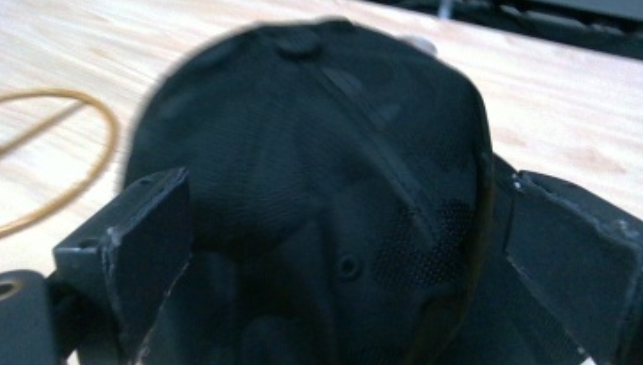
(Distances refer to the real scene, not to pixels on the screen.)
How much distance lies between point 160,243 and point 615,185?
1.018 feet

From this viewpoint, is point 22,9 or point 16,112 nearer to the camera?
point 16,112

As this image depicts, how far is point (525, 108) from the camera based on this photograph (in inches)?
13.18

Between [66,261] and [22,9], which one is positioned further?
[22,9]

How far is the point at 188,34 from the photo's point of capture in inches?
16.00

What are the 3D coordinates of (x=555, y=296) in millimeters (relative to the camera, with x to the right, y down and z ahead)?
(47, 23, 79)

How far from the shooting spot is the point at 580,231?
0.235ft

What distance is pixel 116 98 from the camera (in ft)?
1.058

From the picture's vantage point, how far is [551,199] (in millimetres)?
79

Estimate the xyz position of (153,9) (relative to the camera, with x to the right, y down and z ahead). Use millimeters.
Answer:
(-202, -207, 447)

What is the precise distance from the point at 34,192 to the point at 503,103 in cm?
36.9

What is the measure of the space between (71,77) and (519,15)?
79.23 inches

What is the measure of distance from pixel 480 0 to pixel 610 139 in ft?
5.864

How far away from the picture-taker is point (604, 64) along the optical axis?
39.5 cm

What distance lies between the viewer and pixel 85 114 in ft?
1.003

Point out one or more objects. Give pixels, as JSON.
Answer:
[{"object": "cap", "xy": [325, 137]}]

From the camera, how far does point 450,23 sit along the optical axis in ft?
1.473

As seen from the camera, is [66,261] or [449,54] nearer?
[66,261]
